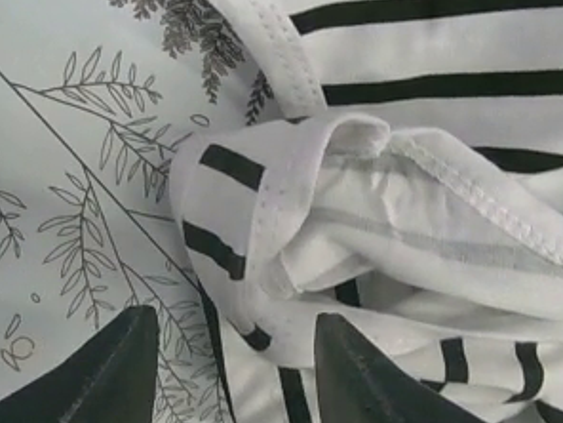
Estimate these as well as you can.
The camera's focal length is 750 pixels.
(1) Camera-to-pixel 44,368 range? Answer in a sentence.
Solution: I'd estimate 7.4 inches.
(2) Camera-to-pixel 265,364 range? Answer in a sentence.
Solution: I'd estimate 7.2 inches.
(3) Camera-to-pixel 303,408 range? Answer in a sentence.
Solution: I'd estimate 7.1 inches.
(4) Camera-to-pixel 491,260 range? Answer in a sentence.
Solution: I'd estimate 6.3 inches.
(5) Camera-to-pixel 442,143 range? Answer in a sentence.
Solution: I'd estimate 6.2 inches.
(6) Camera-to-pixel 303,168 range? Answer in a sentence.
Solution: I'd estimate 5.6 inches.
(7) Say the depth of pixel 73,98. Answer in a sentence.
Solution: It's roughly 6.6 inches from the lens.
